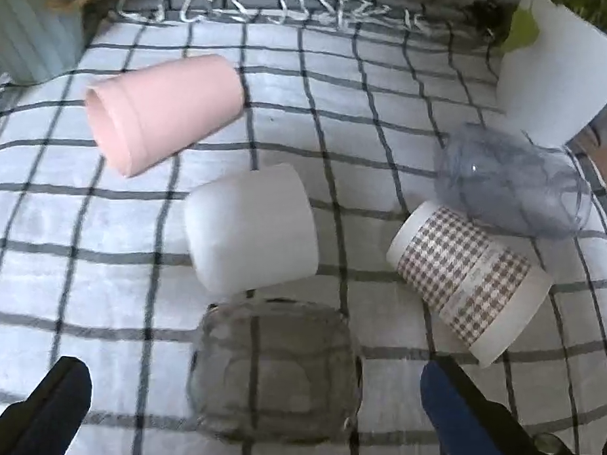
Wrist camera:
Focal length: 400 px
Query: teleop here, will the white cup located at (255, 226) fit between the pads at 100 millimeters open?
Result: Yes
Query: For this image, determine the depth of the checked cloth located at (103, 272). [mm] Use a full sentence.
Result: The distance between the lens and the checked cloth located at (103, 272) is 250 millimeters.
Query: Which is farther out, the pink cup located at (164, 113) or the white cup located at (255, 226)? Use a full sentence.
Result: When the pink cup located at (164, 113) and the white cup located at (255, 226) are compared by camera distance, the farther is the pink cup.
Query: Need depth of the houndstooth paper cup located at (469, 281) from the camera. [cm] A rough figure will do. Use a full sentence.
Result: Relative to the camera, the houndstooth paper cup located at (469, 281) sits at a depth of 20 centimeters.
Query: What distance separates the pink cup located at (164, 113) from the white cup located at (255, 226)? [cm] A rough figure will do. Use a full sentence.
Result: The 3D distance between the pink cup located at (164, 113) and the white cup located at (255, 226) comes to 11 centimeters.
